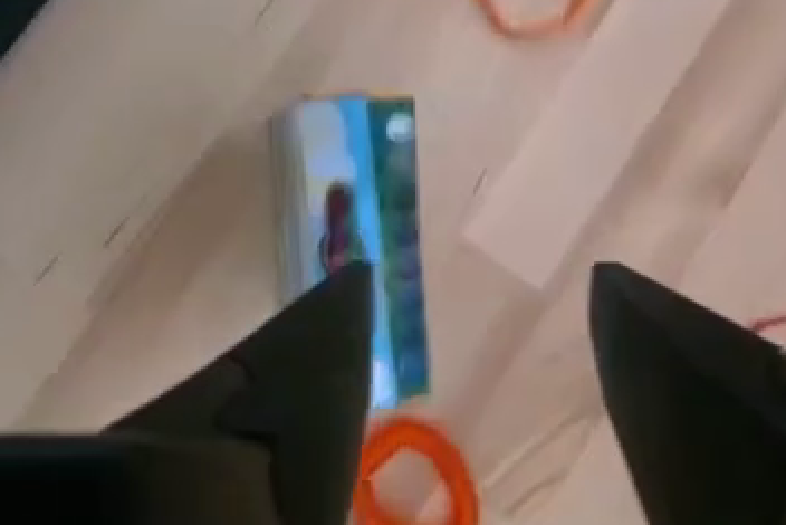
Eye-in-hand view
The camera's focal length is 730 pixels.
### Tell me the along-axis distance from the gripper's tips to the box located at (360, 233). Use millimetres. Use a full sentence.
Along the gripper's pointing direction, the box located at (360, 233) lies ahead of the fingertips by 54 millimetres.

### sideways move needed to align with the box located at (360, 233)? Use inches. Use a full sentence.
Seen from the wrist camera, the box located at (360, 233) is offset from the fingertips by 1 inch left.

